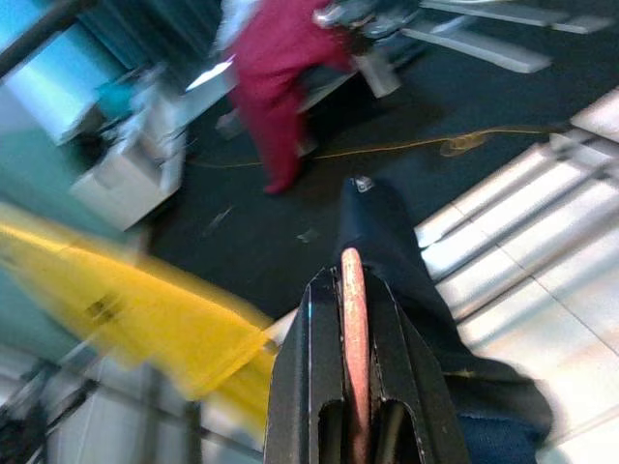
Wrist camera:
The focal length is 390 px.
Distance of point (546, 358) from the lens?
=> 76.5 cm.
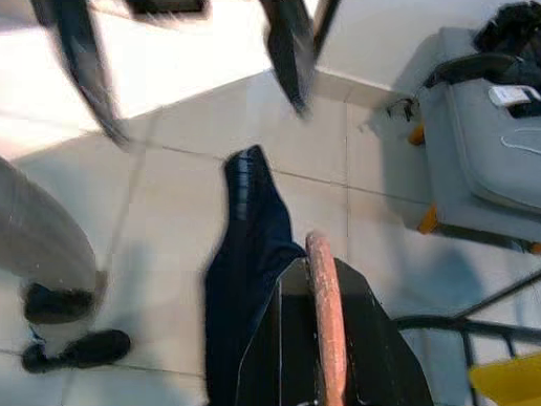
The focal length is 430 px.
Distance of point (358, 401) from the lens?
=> 6.2 cm.
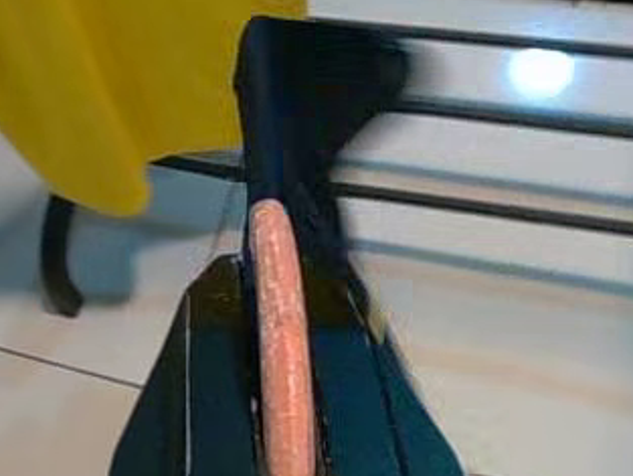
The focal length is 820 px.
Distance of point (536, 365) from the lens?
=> 84.7 cm.
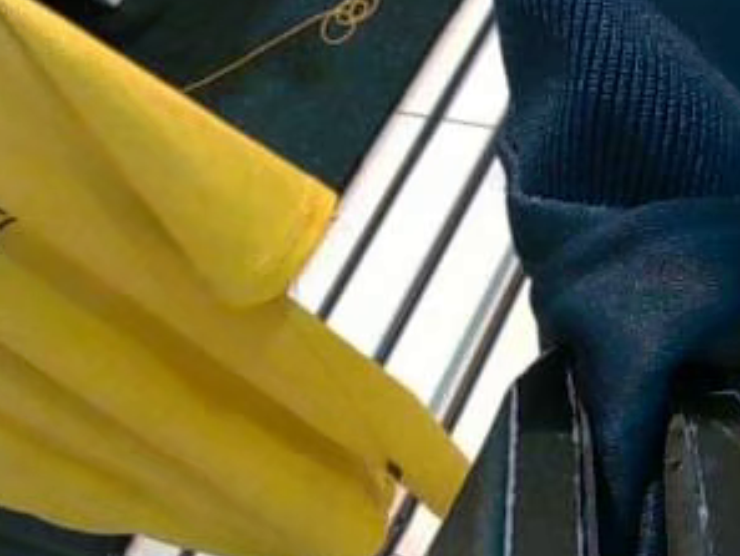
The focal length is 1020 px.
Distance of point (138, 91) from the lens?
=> 42.9 cm.
